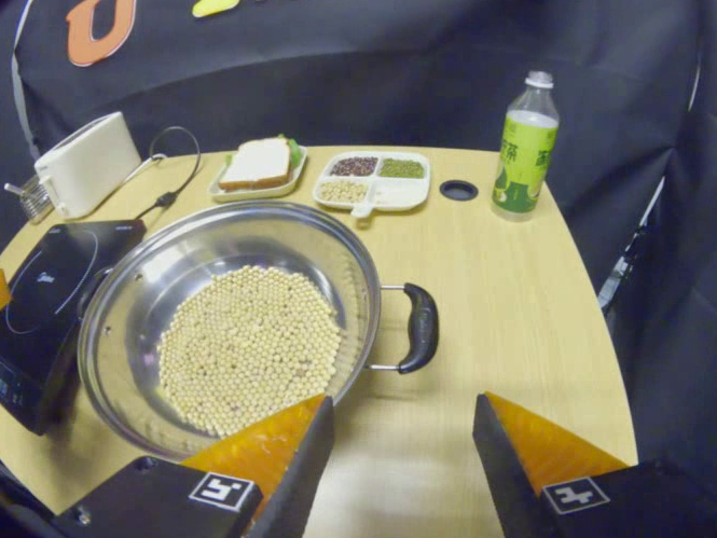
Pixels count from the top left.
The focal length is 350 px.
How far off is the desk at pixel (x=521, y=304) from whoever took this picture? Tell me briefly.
It's roughly 32.1 centimetres from the lens.
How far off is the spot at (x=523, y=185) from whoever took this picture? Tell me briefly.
It's roughly 37.4 centimetres from the lens.
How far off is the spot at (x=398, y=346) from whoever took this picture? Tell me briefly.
It's roughly 30.4 centimetres from the lens.
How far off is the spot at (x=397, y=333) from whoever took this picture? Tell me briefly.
It's roughly 31.4 centimetres from the lens.
